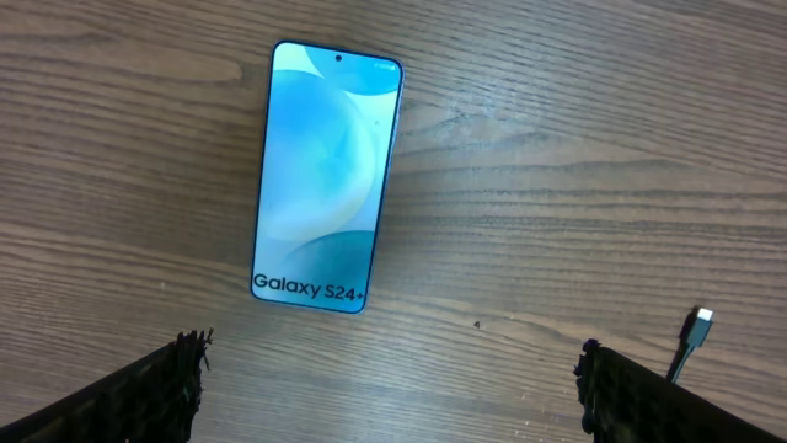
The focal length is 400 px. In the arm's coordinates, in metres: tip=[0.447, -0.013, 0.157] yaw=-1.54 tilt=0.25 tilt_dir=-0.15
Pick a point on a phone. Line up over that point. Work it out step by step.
Phone: pixel (335, 86)
Spot straight below the gripper: (382, 224)
Gap right in the image: about -0.027 m
Gap up in the image: about 0.080 m
Image right, in the arm's axes = (cos(yaw), sin(yaw)) = (cos(-1.54), sin(-1.54)) = (0.031, -1.000)
Image up, in the arm's axes = (-sin(yaw), cos(yaw)) = (1.000, 0.031)
Move = gap right * image right + gap up * image up = -0.027 * (0.031, -1.000) + 0.080 * (1.000, 0.031) = (0.079, 0.029) m
Goal = tip + move = (0.447, -0.013) + (0.079, 0.029) = (0.526, 0.016) m
Length of the move = sqrt(0.079^2 + 0.029^2) = 0.084 m
Lined up before moving (within 0.02 m)? 0.084 >= 0.02, so no
